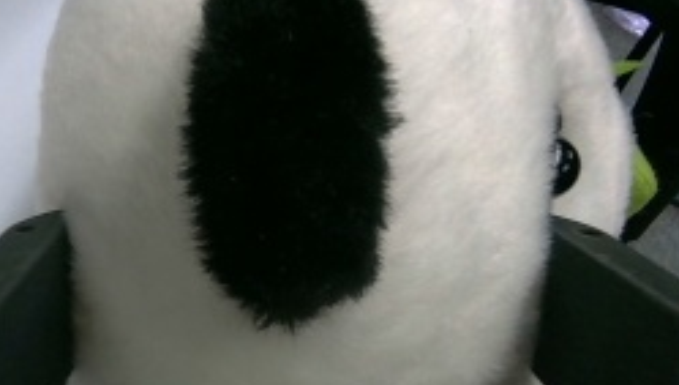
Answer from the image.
The surface at (162,99) lies at roughly 7.8 cm from the camera.
Along the camera's viewing axis, the surface at (167,96) is 7.7 cm out.
In camera coordinates, the surface at (31,367) has a depth of 7.3 cm.
